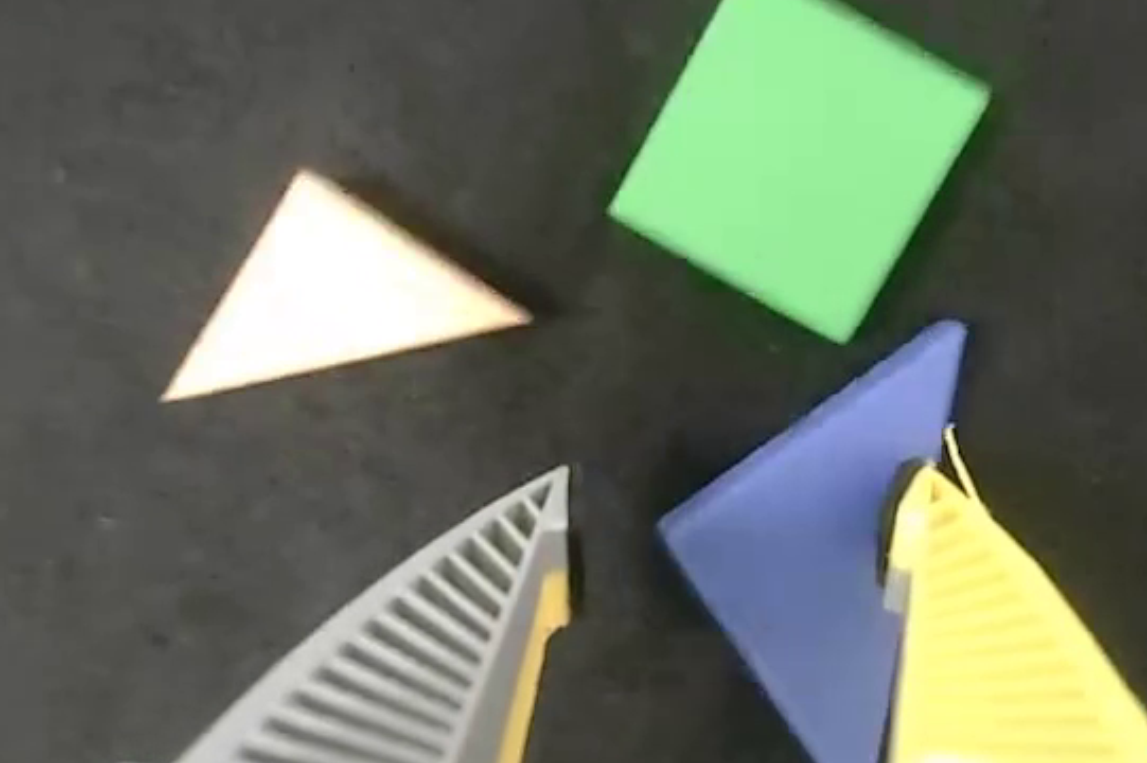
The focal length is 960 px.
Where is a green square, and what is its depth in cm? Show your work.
Pixel: (806, 138)
Opposite edges: (726, 279), (870, 22)
Apparent size = √((870 - 726)² + (279 - 22)²) = 295 px
Physical size ≈ 3.5 cm
Depth = focal length · physical size / apparent size = 960 · 3.5 / 295 = 11.4 cm
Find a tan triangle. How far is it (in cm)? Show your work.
Pixel: (336, 287)
Opposite edges: (306, 171), (347, 362)
Apparent size = √((347 - 306)² + (362 - 171)²) = 195 px
Physical size ≈ 2.5 cm
Depth = focal length · physical size / apparent size = 960 · 2.5 / 195 = 12.3 cm
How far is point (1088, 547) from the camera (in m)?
0.122
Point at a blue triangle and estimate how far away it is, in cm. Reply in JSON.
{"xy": [777, 541], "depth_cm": 12.3}
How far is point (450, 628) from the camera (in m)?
0.094
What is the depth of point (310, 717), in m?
0.083
